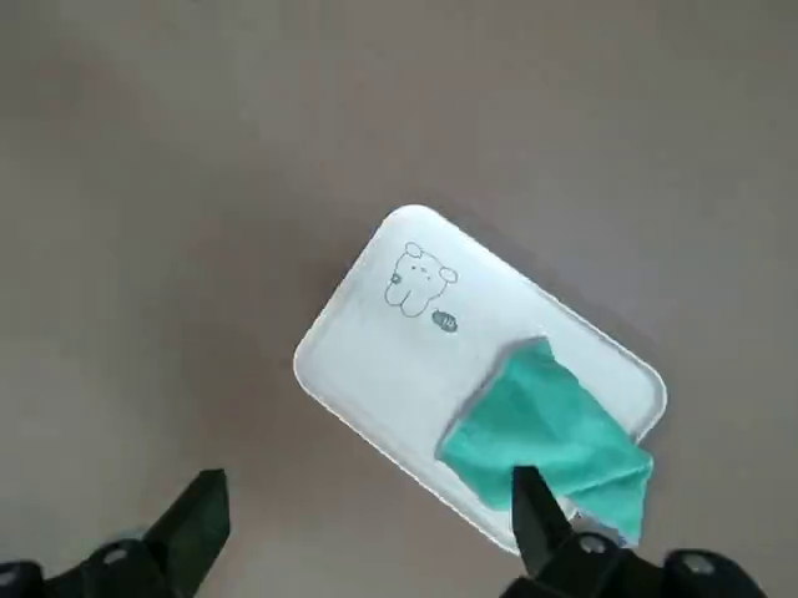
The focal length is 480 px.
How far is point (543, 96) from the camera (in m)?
0.436
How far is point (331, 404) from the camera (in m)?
0.487
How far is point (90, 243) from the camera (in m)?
0.535
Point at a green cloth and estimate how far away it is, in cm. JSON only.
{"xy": [536, 417], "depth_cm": 41.6}
